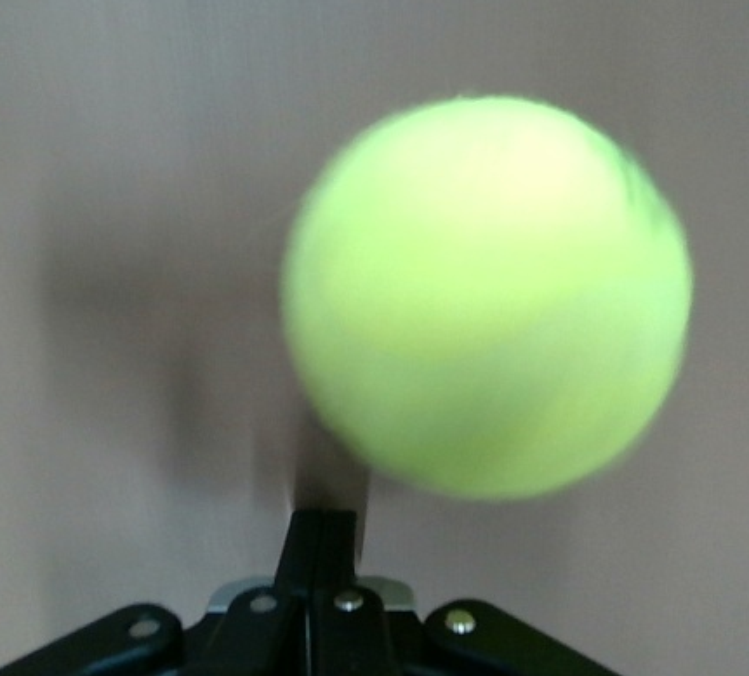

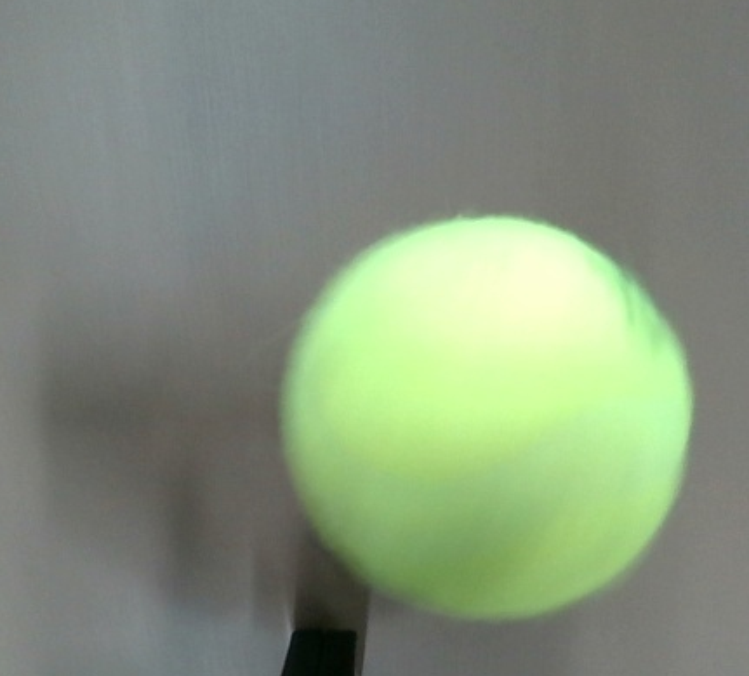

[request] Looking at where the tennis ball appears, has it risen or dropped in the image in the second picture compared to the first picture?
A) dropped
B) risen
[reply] A)
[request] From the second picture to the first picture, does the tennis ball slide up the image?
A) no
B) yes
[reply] B)
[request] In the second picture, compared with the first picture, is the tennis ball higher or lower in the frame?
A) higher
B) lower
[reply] B)
